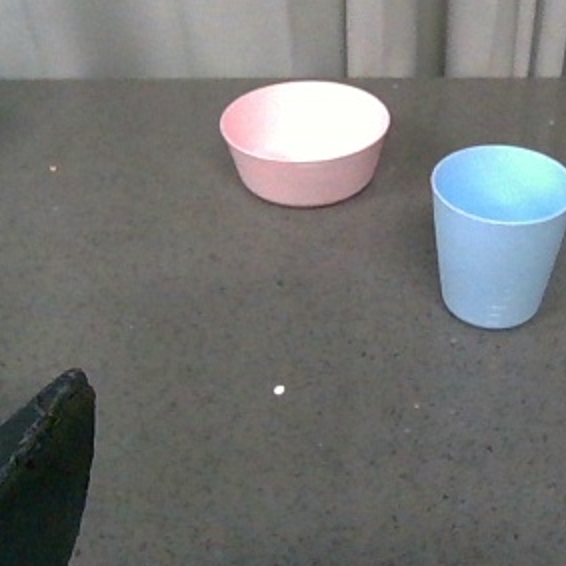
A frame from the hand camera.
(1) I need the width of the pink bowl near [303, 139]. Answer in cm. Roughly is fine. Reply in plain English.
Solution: The pink bowl near [303, 139] measures 12 centimetres across.
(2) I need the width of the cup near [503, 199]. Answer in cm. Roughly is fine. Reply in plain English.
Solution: The cup near [503, 199] measures 7 centimetres across.
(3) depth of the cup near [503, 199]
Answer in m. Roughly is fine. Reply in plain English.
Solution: The range from the camera to the cup near [503, 199] is 0.47 metres.
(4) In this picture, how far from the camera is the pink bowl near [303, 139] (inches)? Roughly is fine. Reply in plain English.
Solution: The pink bowl near [303, 139] sits 25 inches from the camera.
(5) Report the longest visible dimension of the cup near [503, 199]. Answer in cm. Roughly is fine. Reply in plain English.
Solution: Judging from the image, the cup near [503, 199] is about 11 centimetres long.
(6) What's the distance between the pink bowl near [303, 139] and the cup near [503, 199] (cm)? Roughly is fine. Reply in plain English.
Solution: From the pink bowl near [303, 139] to the cup near [503, 199] it is 22 centimetres.
